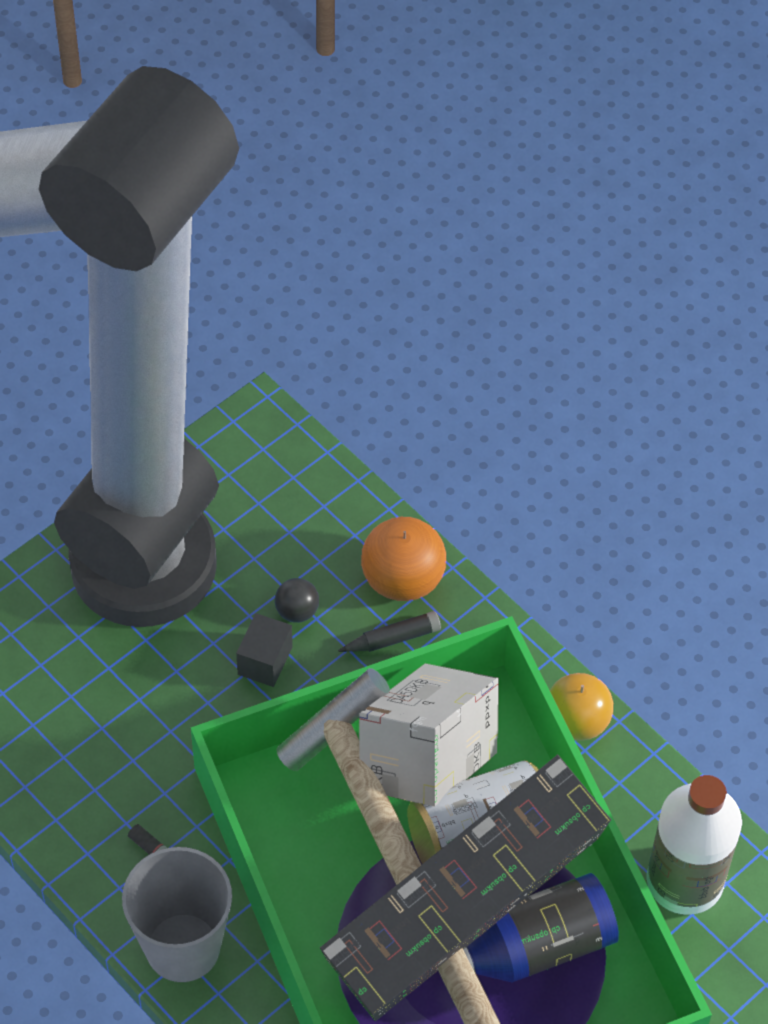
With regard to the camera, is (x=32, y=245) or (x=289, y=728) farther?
(x=32, y=245)

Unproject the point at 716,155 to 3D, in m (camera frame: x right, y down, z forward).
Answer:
(0.485, -0.520, 3.858)

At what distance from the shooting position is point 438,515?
351.1 cm

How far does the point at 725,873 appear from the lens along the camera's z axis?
7.267 feet

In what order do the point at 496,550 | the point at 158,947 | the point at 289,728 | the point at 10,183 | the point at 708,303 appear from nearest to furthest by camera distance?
the point at 10,183 < the point at 158,947 < the point at 289,728 < the point at 496,550 < the point at 708,303

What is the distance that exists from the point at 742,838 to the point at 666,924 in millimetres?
159

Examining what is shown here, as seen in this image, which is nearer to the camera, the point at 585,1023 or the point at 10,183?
the point at 10,183

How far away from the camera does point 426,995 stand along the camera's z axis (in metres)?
2.203

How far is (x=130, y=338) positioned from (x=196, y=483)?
11.69 inches

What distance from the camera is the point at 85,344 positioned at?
365.5 cm

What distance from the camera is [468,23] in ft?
13.096

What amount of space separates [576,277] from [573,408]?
0.226m

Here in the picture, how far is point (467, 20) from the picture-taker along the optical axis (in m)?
3.995

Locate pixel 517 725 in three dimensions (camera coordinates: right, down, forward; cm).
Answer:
(11.8, 18.9, 234.7)

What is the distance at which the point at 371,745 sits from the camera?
7.237 feet

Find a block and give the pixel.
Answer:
[264,650]

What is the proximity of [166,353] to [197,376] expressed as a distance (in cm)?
154.8

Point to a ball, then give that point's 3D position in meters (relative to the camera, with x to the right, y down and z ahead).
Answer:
[296,600], at (-0.079, 0.079, 2.373)

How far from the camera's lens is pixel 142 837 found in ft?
7.445
